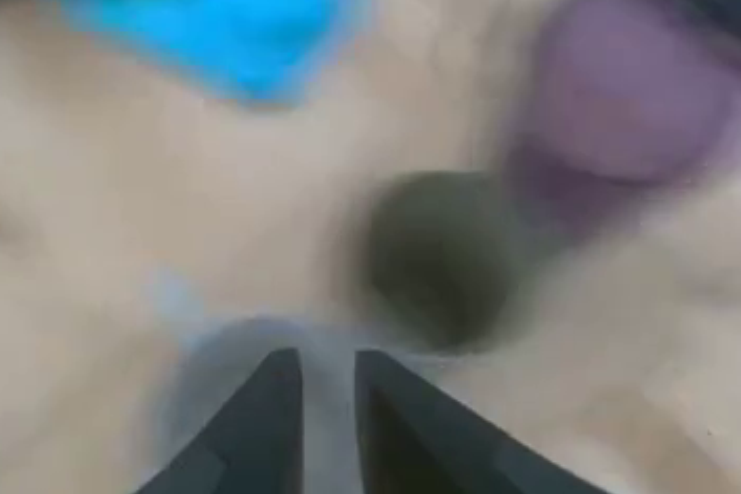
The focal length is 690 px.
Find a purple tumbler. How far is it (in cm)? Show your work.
Location: (637, 83)
Opposite edges: (534, 59), (692, 177)
Size in the image = sqrt((692 - 534)^2 + (177 - 59)^2) = 197 px
Physical size: about 6.9 cm
Depth = focal length * physical size / size in the image = 690 * 6.9 / 197 = 24.2 cm
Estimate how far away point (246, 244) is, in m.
0.389
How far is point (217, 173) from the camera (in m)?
0.448
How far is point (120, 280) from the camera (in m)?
0.425
